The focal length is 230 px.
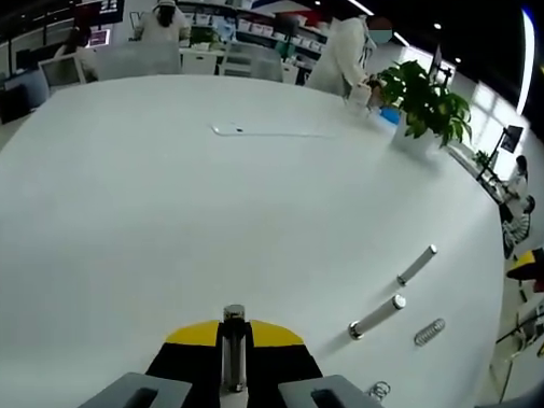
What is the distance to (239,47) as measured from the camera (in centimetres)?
230.3

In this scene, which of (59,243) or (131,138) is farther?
(131,138)

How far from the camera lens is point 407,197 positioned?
1.349 feet

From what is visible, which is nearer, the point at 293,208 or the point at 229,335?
the point at 229,335

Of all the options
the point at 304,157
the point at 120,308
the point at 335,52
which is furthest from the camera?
the point at 335,52

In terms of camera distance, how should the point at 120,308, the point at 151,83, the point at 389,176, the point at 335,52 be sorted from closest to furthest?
the point at 120,308, the point at 389,176, the point at 151,83, the point at 335,52

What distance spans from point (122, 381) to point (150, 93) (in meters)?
0.662

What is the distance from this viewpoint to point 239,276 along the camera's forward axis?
0.600 feet

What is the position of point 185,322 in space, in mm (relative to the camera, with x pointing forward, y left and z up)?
(139, 60, -85)

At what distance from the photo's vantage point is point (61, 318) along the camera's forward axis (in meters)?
0.099

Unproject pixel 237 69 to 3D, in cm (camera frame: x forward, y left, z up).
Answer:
(243.0, 36.2, 165.8)

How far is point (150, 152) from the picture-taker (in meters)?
0.288

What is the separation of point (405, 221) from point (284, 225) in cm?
23.0

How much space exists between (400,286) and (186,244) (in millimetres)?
236

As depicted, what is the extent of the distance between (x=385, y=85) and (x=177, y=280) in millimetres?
879

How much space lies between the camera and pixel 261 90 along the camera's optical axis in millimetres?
755

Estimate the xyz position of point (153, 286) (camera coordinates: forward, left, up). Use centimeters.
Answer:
(15.1, 9.0, -6.4)

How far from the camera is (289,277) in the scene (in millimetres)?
196

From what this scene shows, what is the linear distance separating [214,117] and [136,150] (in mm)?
199

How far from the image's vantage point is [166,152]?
0.296 metres

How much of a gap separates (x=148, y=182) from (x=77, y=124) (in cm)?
28.8

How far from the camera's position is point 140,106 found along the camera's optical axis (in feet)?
1.396

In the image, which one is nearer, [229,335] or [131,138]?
[229,335]
